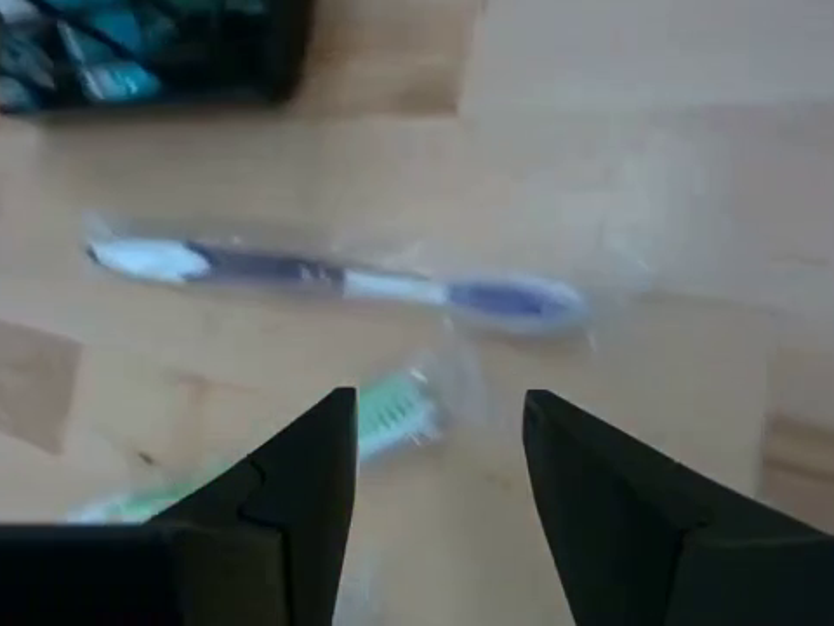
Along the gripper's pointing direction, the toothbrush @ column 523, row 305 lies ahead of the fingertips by 3.6 cm.
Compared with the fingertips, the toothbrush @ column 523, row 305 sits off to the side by 2.3 cm right.
